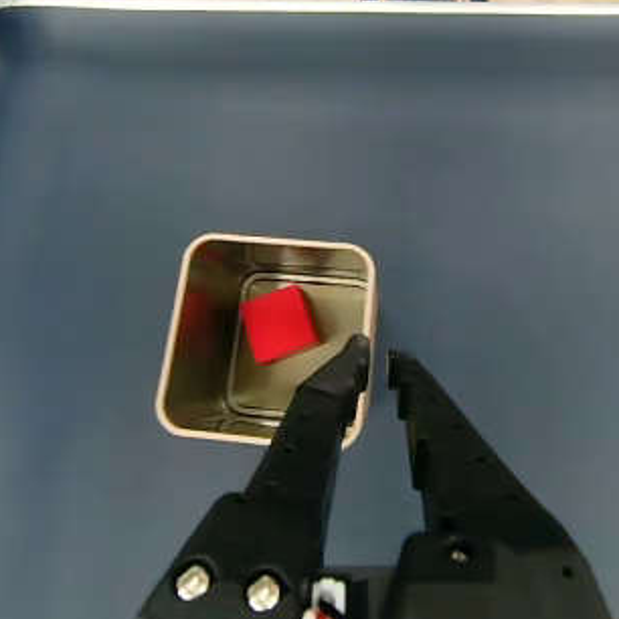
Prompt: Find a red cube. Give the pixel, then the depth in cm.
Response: (x=278, y=322), 25.5 cm

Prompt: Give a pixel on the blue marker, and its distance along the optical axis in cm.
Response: I can't answer that: there isn't a blue marker in the photo.

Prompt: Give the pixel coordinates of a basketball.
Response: I can't spot any basketball.

